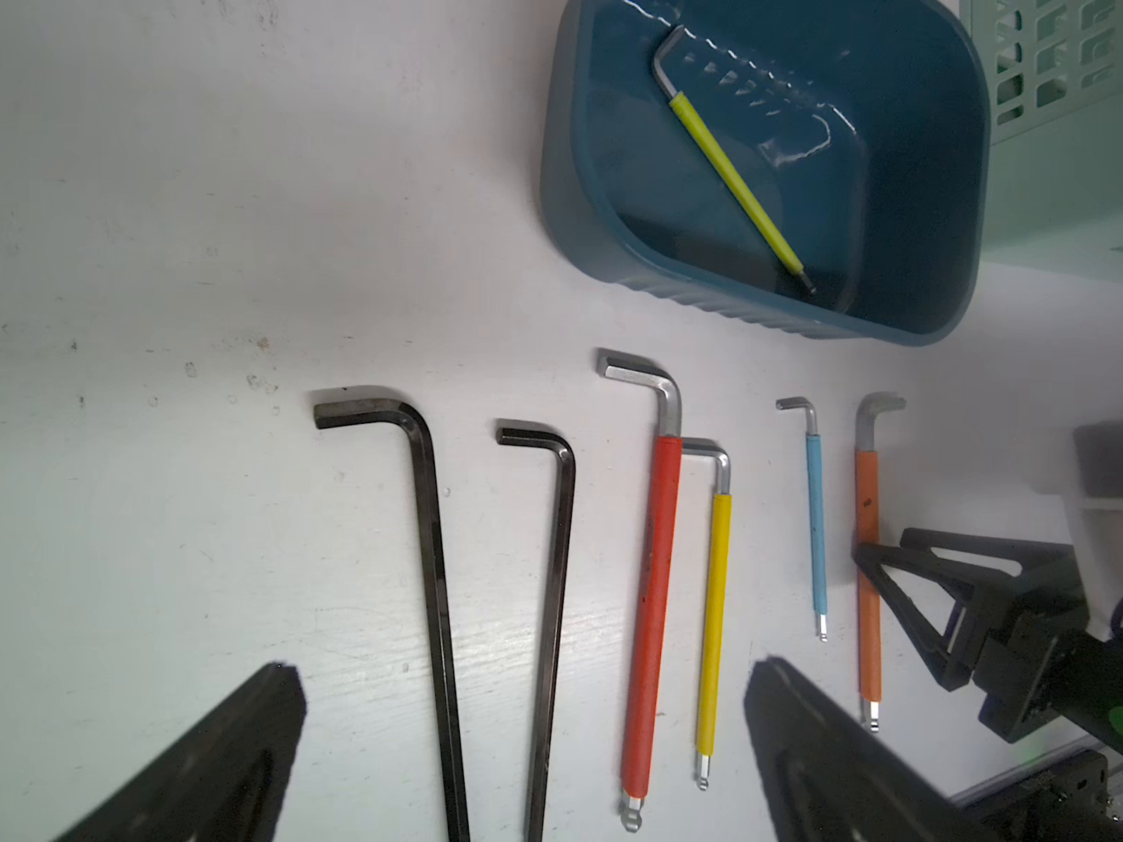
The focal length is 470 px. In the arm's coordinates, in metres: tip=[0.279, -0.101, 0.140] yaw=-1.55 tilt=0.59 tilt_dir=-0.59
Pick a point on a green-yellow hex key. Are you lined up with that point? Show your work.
Green-yellow hex key: pixel (683, 107)
Where the gripper would land: (428, 536)
Error right in the image ≈ 0.135 m
Error up in the image ≈ 0.205 m
Image right, in the arm's axes = (cos(yaw), sin(yaw)) = (cos(-1.55), sin(-1.55)) = (0.021, -1.000)
Image up, in the arm's axes = (-sin(yaw), cos(yaw)) = (1.000, 0.021)
Move = error right × image right + error up × image up = 0.135 × (0.021, -1.000) + 0.205 × (1.000, 0.021) = (0.208, -0.131) m
New position = tip + move = (0.279, -0.101) + (0.208, -0.131) = (0.487, -0.232) m
Distance to move = √(0.208² + (-0.131)²) = 0.246 m
Lined up (within 0.02 m)? 0.246 ≥ 0.02, so no
